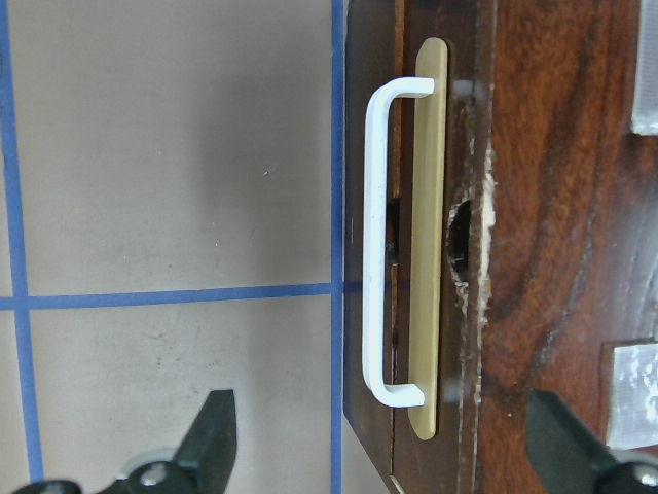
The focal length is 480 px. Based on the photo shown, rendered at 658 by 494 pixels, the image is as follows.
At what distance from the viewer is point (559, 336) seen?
21.2cm

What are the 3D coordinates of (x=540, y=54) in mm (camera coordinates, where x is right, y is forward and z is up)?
(84, 192, 78)

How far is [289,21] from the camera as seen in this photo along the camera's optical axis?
0.370m

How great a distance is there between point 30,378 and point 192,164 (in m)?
0.201

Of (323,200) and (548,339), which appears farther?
(323,200)

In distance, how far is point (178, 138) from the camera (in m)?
0.360

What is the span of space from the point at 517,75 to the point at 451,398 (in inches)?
5.76

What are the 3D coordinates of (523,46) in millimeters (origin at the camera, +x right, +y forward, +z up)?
(76, 189, 80)

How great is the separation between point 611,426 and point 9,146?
0.406 m

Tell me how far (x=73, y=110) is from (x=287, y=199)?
166 millimetres

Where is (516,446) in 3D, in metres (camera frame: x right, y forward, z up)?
(0.083, 0.214, -0.089)

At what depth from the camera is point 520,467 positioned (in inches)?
8.52

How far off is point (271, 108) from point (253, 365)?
20.8 centimetres

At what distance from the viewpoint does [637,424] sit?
0.749 ft

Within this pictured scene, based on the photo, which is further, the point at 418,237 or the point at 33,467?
the point at 33,467

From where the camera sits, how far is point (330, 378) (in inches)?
16.23

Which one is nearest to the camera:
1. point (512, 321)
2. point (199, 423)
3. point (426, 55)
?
point (199, 423)

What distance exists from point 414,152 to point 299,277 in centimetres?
17.6

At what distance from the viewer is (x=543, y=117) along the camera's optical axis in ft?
0.642

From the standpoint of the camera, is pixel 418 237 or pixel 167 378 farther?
pixel 167 378

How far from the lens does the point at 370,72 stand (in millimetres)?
320

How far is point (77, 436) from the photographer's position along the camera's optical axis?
0.369m

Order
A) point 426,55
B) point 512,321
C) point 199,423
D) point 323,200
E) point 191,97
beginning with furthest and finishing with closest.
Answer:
point 323,200
point 191,97
point 426,55
point 512,321
point 199,423
